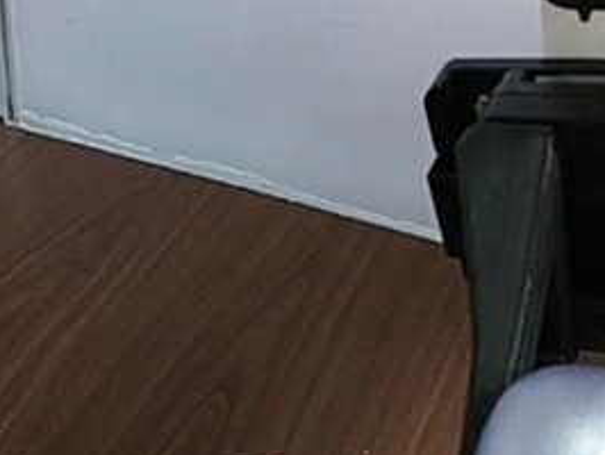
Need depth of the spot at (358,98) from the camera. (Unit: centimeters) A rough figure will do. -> 72cm
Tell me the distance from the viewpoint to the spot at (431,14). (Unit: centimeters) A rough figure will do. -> 66cm
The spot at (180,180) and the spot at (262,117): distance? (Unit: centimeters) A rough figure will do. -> 10cm
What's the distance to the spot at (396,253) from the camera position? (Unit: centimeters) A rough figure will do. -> 68cm
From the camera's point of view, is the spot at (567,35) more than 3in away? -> Yep
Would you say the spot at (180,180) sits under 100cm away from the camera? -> Yep
